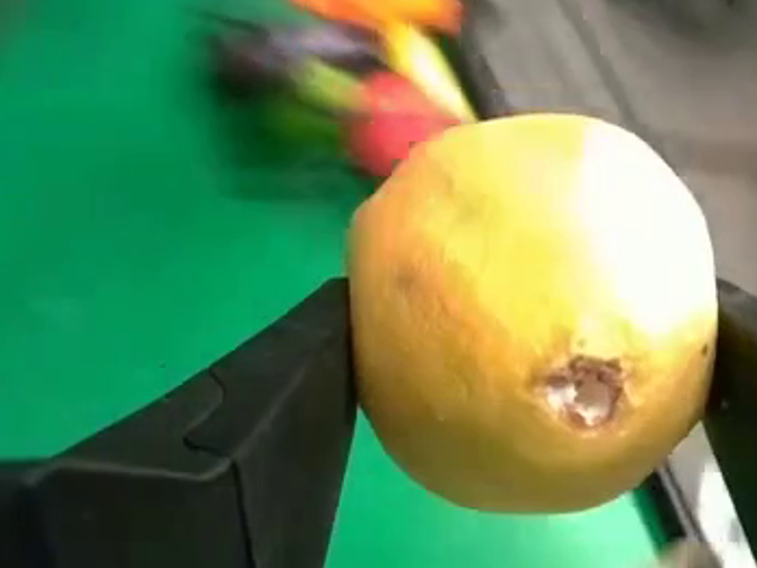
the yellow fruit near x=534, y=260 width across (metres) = 0.046
